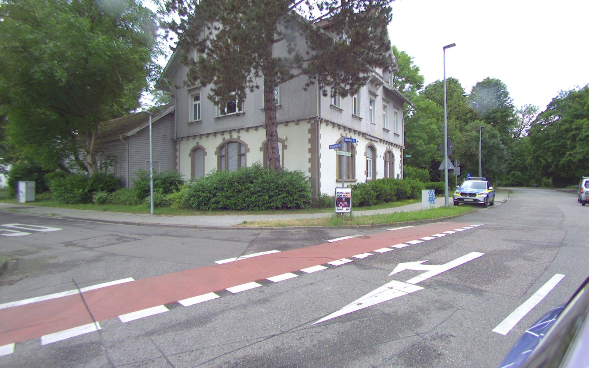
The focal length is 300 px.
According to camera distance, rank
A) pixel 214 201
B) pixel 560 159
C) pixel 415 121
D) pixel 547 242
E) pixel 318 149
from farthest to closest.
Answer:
pixel 560 159
pixel 415 121
pixel 318 149
pixel 214 201
pixel 547 242

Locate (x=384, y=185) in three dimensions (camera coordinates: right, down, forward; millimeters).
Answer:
(5583, 292, 18125)

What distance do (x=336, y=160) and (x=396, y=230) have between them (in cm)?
938

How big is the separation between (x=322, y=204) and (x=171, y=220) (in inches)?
276

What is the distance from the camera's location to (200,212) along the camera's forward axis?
13.4 metres

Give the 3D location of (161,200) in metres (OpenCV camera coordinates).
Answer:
(-6.69, 0.98, 15.74)

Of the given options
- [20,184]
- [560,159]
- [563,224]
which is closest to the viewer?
[563,224]

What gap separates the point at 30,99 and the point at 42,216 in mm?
6904

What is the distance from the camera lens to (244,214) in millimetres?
13050

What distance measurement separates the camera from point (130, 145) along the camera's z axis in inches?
844

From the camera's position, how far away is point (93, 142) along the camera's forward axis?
801 inches

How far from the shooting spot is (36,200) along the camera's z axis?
24.5m

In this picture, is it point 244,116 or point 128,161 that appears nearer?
point 244,116

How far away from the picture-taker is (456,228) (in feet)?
31.1

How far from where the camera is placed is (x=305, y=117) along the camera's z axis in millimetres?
16658

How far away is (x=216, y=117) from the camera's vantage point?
2090 centimetres

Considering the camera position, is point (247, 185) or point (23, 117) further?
point (23, 117)

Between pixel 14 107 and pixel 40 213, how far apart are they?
802cm

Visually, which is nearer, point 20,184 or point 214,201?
point 214,201

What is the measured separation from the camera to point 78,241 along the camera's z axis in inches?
334

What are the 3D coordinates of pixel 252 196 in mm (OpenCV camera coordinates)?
(-1696, 695, 13760)

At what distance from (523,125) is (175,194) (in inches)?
2703

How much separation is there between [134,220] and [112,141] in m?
13.8
